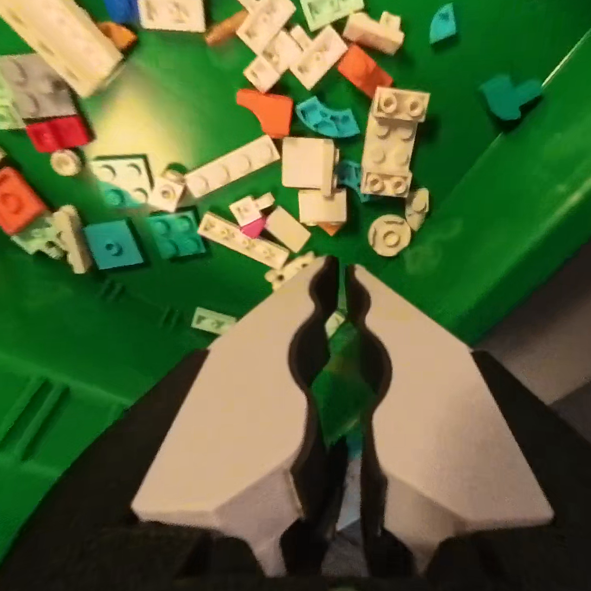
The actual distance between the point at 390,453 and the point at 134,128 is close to 12.7 cm.
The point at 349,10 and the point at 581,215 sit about 8.4 cm from each other.
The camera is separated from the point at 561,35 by 12.8 cm.
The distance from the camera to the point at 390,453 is 7.1 cm.
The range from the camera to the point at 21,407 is 12.6 cm.
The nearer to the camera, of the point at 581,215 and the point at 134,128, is the point at 581,215.
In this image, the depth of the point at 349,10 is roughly 12.3 cm.
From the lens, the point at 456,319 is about 12.7 cm away.
